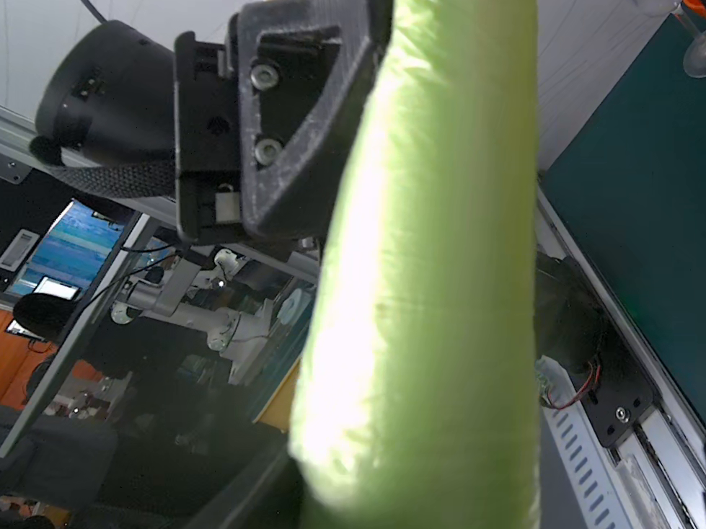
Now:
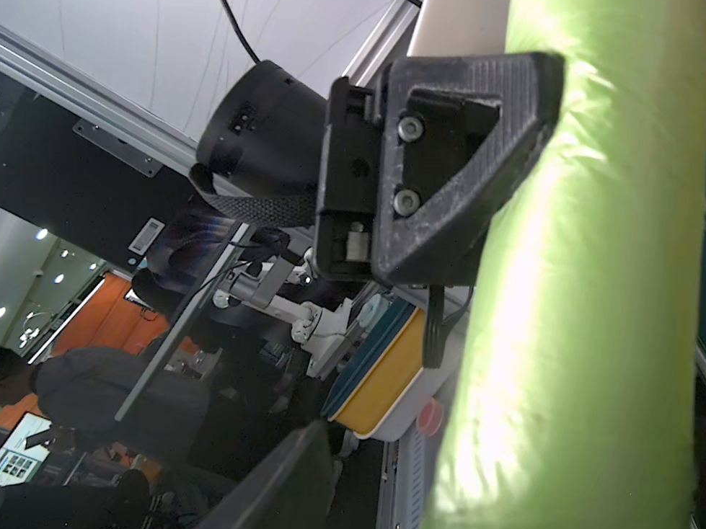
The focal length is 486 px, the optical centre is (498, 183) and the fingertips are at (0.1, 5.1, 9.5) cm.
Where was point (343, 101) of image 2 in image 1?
[191, 58]
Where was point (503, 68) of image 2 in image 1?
out of view
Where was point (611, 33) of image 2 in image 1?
out of view
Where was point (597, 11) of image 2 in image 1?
out of view
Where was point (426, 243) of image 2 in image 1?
[290, 187]
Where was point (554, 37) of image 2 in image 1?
out of view
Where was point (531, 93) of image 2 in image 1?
[363, 16]
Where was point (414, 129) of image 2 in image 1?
[268, 77]
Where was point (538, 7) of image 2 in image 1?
out of view
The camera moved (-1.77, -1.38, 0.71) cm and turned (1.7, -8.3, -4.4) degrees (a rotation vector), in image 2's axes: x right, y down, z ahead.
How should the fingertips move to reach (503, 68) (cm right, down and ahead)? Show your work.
Same point in image 1: out of view, so can't triangulate
Estimated depth ≈ 10.3 cm
Right of the camera = (x - centre x) * depth / focal length = (503 - 498) * 10.3 / 486 = 0.1 cm
Down from the camera = (y - centre y) * depth / focal length = (68 - 183) * 10.3 / 486 = -2.4 cm
From the fingertips = (right, down, depth) - fingertips = (0.1, -2.4, 10.3) - (0.1, 5.1, 9.5) = (0.0, -7.5, 0.8) cm
Would closing now pinch that exact spot? no
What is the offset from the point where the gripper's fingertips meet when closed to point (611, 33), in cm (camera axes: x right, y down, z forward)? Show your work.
Same point in image 1: out of view, so can't triangulate
Estimated depth ≈ 9.1 cm
Right of the camera ≈ 2.1 cm
Down from the camera ≈ -2.6 cm
From the fingertips = (right, down, depth) - fingertips = (2.1, -2.6, 9.1) - (0.1, 5.1, 9.5) = (2.0, -7.7, -0.4) cm
Would closing now pinch that exact spot? no
